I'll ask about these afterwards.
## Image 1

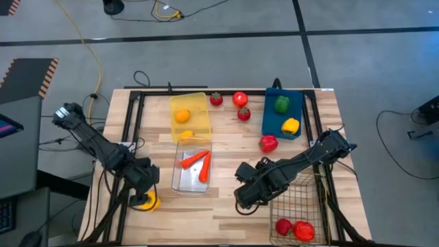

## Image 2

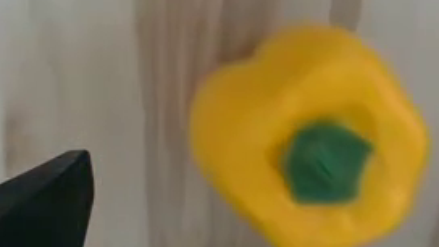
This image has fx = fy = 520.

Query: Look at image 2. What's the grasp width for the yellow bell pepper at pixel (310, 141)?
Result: 7.0 centimetres.
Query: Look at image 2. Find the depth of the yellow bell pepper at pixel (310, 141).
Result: 17.0 centimetres.
